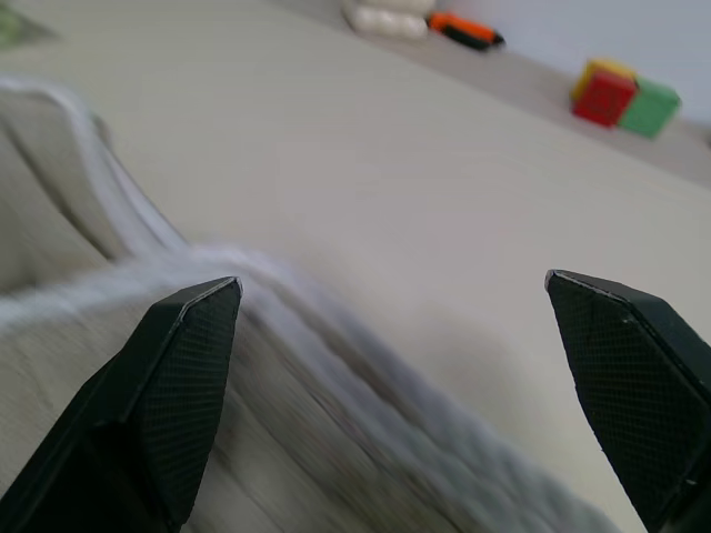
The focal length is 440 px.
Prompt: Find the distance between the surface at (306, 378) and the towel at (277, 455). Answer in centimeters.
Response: approximately 1.8 centimeters

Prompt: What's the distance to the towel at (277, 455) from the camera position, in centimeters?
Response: approximately 9.5 centimeters

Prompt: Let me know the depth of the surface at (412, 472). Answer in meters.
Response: approximately 0.093 meters

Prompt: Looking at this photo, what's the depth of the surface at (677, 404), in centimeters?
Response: approximately 6.1 centimeters

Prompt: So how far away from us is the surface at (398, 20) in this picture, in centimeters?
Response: approximately 46.8 centimeters

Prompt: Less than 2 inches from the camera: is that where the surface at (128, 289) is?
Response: no

